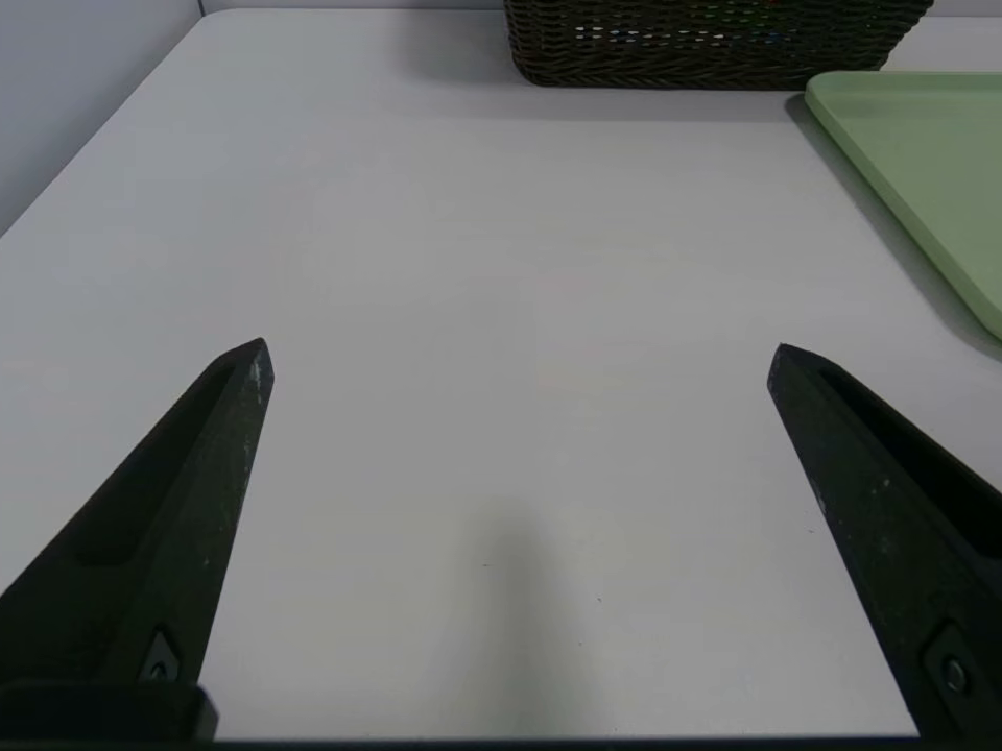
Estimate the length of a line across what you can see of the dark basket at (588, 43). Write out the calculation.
Real size ≈ 23.6 cm
Edges: (511, 44), (896, 44)
Apparent size = 896 - 511 = 385 px
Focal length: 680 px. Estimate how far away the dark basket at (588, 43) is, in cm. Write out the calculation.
Distance = focal length * real size / apparent size = 680 * 23.6 / 385 = 41.7 cm
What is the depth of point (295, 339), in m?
0.26
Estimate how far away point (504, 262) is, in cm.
29.6
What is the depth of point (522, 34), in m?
0.41
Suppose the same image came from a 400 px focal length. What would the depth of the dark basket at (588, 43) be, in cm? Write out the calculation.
Distance = focal length * real size / apparent size = 400 * 23.6 / 385 = 24.5 cm
